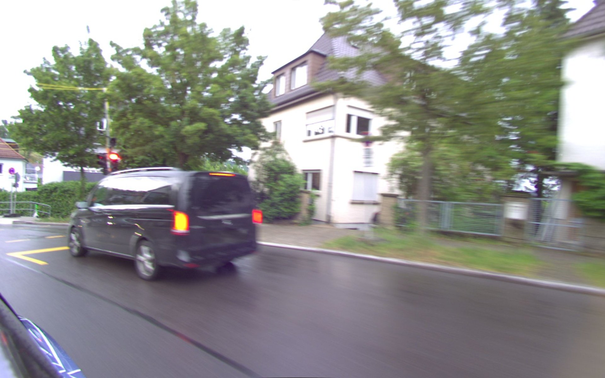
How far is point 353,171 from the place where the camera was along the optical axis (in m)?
15.3

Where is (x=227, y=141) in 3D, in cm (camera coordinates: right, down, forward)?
(-310, -198, 1382)

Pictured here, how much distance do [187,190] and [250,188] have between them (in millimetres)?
1294

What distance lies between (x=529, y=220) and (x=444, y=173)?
3.22 metres

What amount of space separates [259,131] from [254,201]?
7231 millimetres

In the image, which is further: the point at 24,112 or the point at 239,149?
the point at 24,112

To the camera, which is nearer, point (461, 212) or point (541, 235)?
point (541, 235)

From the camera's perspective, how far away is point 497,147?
23.0ft

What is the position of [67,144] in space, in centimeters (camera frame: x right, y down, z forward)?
(-1101, -202, 1503)

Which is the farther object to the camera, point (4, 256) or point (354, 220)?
point (354, 220)

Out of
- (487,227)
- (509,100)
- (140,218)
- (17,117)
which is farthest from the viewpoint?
(17,117)

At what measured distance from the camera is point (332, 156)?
48.2ft

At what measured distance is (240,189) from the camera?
576 centimetres

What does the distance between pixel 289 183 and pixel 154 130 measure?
5.54 metres

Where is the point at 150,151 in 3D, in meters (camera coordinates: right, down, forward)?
(-5.73, -1.37, 12.22)

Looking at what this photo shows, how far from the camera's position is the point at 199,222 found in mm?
4901

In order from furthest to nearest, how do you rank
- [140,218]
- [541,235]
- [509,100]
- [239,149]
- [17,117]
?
[17,117] → [239,149] → [541,235] → [509,100] → [140,218]

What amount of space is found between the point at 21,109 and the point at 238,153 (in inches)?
423

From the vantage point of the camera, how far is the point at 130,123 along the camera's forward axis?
13120 mm

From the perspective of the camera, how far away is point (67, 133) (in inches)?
573

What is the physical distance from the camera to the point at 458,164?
11862mm

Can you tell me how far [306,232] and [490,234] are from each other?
19.4 feet

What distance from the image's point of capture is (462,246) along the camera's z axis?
8993 mm
